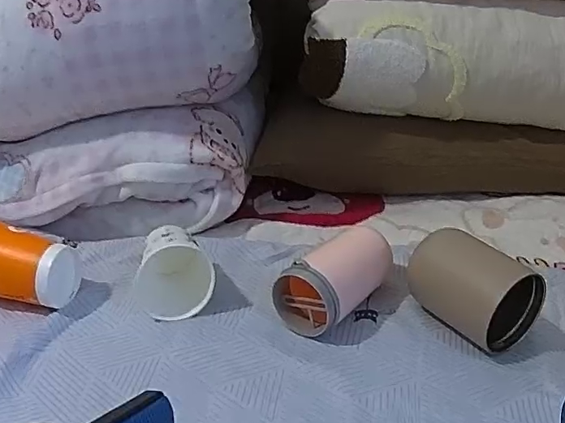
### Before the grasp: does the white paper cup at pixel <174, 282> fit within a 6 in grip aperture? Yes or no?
Yes.

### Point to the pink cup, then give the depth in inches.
<334, 290>, 18 in

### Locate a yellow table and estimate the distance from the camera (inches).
I can't see the yellow table here.

